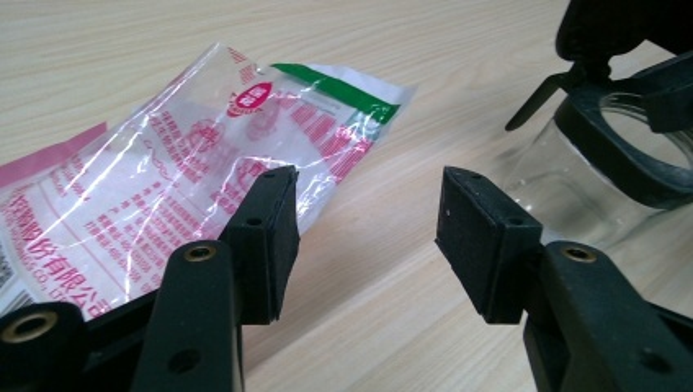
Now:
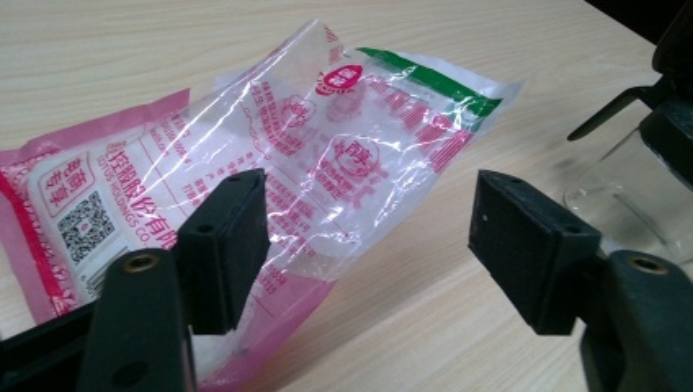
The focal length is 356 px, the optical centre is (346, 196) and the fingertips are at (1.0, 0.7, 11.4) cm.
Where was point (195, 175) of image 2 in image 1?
[97, 211]
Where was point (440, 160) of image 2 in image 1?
[341, 173]
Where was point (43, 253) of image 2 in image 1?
out of view
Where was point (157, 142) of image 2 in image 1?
[56, 184]
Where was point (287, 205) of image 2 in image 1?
[190, 232]
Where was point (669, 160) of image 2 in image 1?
[579, 146]
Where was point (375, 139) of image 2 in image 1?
[275, 157]
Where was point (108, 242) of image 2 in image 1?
[7, 287]
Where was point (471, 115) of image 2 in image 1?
[373, 123]
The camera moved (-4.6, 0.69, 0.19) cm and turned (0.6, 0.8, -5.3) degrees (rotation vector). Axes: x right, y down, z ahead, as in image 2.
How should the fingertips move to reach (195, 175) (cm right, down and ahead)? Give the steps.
In image 1: (97, 211)
Lens distortion: small
Without the rotation = (97, 211) rotated by (-0.6, -0.8, 5.3) degrees = (89, 191)
Parallax in x = 89 - 195 = -106 px
Pixels from centre = 89 - 346 = -257 px
Depth = (focal length × move right - pixels from centre × move ahead) / parallax = (356 × (-4.6) - (-257) × 0.19) / (-106) = (-1637.6 - (-48.83)) / (-106) = -1588.77 / (-106) = 15.0 cm
Right of the camera = (x - centre x) × depth / focal length = (195 - 346) × 15.0 / 356 = -6.4 cm
Down from the camera = (y - centre y) × depth / focal length = (175 - 196) × 15.0 / 356 = -0.9 cm
Offset = (right, down, depth) - fingertips = (-6.4, -0.9, 15.0) - (1.0, 0.7, 11.4) = (-7.4, -1.6, 3.6) cm
Between the fingers? no
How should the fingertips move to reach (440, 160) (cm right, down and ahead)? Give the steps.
In image 1: (341, 173)
Lens distortion: small
Without the rotation = (341, 173) rotated by (-0.6, -0.8, 5.3) degrees = (338, 176)
Parallax in x = 338 - 440 = -102 px
Pixels from centre = 338 - 346 = -8 px
Depth = (focal length × move right - pixels from centre × move ahead) / parallax = (356 × (-4.6) - (-8) × 0.19) / (-102) = (-1637.6 - (-1.52)) / (-102) = -1636.08 / (-102) = 16.0 cm
Right of the camera = (x - centre x) × depth / focal length = (440 - 346) × 16.0 / 356 = 4.2 cm
Down from the camera = (y - centre y) × depth / focal length = (160 - 196) × 16.0 / 356 = -1.6 cm
Offset = (right, down, depth) - fingertips = (4.2, -1.6, 16.0) - (1.0, 0.7, 11.4) = (3.2, -2.3, 4.6) cm
Between the fingers? no
